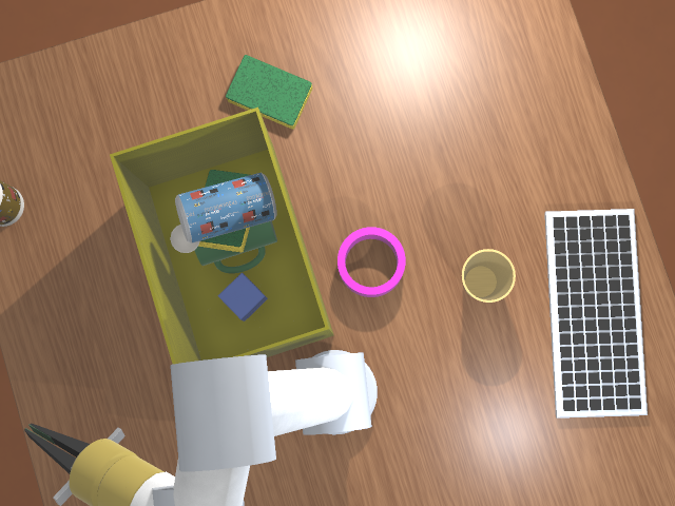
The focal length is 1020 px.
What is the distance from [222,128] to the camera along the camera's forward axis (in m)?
1.34

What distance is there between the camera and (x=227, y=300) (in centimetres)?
145.1

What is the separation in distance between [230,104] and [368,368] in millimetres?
448

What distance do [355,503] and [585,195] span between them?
56.5 centimetres

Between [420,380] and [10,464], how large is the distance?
1.14 m

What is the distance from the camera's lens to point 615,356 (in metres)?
1.47

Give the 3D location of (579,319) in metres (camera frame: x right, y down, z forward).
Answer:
(0.352, 0.097, 1.472)

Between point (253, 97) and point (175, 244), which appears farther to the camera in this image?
point (253, 97)

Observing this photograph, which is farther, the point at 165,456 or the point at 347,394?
the point at 165,456

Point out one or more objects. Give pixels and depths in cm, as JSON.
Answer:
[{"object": "sponge", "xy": [269, 91], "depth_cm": 151.1}, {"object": "can", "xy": [226, 207], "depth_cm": 131.4}, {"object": "keyboard", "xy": [595, 313], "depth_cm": 147.0}]

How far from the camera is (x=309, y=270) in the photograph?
1.28 meters

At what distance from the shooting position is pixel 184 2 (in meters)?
2.33

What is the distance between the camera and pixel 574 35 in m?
1.54

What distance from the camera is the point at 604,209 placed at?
150.4cm

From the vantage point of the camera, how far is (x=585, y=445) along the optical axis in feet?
4.80

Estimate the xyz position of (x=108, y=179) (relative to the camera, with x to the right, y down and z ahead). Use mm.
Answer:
(-344, -110, 1528)

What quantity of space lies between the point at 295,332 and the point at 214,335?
11.9cm
